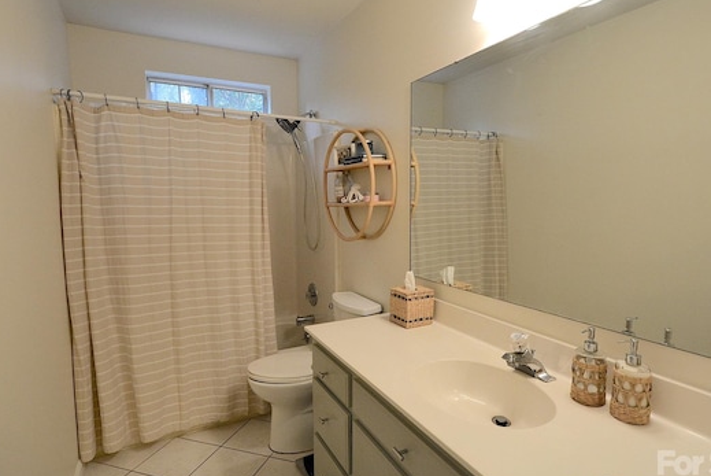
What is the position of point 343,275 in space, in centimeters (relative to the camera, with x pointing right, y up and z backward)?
(-8, -24, -243)

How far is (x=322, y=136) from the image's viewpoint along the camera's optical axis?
102 inches

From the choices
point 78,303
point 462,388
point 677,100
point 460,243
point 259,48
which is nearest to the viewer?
point 677,100

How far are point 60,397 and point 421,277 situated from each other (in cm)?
166

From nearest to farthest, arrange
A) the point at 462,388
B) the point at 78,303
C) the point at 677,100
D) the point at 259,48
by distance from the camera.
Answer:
the point at 677,100 → the point at 462,388 → the point at 78,303 → the point at 259,48

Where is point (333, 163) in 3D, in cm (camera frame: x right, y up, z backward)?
(-14, 48, -240)

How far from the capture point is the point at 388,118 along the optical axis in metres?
1.89

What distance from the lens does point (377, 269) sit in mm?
2036

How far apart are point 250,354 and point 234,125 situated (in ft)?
4.58

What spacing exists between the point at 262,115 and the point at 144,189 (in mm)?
788

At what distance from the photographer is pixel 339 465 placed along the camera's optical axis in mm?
1363

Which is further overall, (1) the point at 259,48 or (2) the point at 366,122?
(1) the point at 259,48

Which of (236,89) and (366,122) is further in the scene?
(236,89)

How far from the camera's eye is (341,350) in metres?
1.31

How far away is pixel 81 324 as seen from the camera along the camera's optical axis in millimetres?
1874

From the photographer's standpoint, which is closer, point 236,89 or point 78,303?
point 78,303

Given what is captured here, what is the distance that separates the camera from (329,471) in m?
1.45

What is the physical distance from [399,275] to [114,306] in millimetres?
1514

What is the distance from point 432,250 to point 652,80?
3.14ft

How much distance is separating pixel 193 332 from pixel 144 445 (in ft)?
2.22

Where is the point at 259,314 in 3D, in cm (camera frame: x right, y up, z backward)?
(-60, -48, -231)

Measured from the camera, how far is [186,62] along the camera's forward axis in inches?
107

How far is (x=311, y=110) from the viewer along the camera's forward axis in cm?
283
